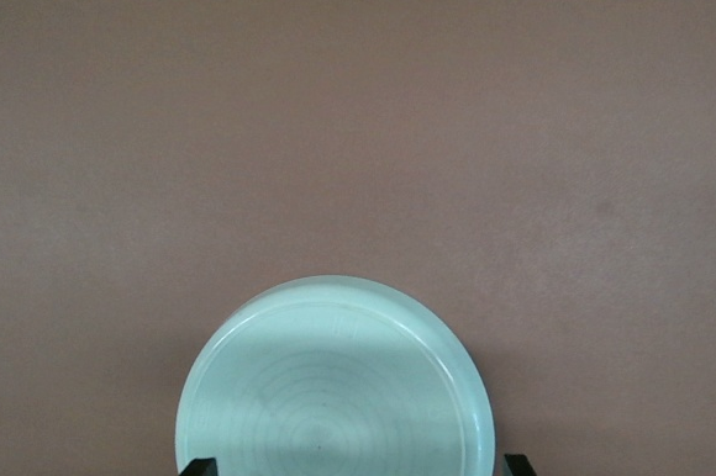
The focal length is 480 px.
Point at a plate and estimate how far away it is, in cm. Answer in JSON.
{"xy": [335, 401], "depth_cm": 24.6}
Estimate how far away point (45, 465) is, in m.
0.297
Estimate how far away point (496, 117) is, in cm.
26.3
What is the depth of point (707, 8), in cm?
24.8
